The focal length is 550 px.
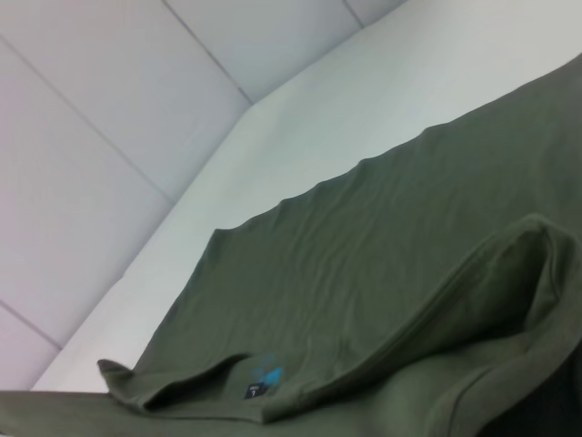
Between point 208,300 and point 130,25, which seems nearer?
point 208,300

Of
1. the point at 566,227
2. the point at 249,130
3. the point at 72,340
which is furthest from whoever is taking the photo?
the point at 249,130

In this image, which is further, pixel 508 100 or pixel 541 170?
pixel 508 100

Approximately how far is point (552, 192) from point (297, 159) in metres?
0.483

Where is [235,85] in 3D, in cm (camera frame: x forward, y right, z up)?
(137.4, -15.3, 33.8)

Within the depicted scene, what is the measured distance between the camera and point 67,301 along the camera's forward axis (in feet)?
3.258

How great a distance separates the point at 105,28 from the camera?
117.1cm

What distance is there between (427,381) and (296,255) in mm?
279

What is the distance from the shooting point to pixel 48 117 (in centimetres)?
105.1

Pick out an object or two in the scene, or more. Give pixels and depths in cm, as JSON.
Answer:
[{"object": "shirt", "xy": [382, 273], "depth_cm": 42.0}]

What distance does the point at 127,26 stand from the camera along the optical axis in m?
1.207

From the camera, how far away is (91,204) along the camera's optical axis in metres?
1.068

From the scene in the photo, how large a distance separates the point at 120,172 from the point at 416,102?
0.698 meters

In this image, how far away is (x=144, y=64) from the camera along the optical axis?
3.994 feet

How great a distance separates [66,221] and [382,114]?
64.4cm

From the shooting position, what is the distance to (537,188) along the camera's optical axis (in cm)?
36.5

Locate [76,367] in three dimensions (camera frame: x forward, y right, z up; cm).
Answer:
(81.9, -32.3, -21.6)

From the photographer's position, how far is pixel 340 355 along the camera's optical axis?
0.380 metres
